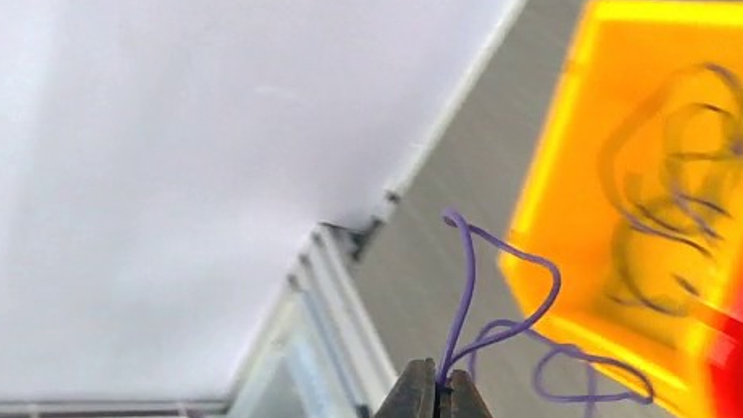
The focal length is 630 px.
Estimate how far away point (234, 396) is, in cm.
74.0
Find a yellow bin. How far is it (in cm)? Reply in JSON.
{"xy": [680, 112], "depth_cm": 34.3}
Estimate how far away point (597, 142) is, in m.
0.33
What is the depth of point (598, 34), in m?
0.30
